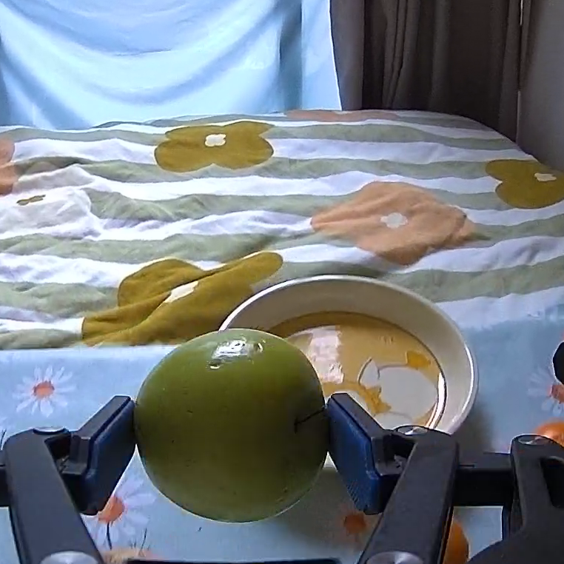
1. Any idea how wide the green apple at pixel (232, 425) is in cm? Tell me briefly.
Just about 4.9 centimetres.
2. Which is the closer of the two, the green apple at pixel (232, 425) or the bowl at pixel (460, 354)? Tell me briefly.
The green apple is nearer.
